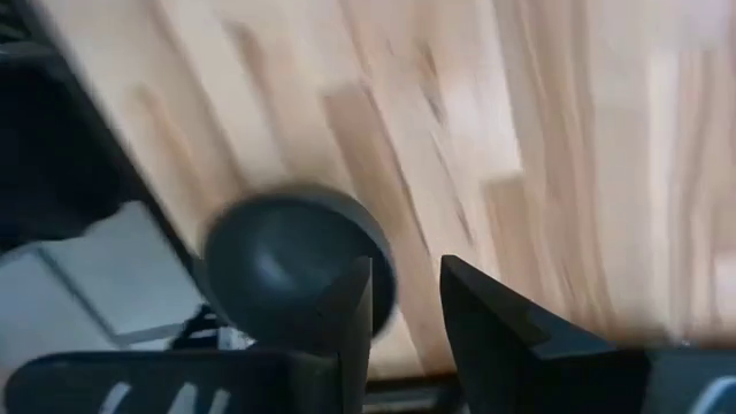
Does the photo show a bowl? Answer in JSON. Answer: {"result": true}
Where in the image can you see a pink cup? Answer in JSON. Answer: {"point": null}
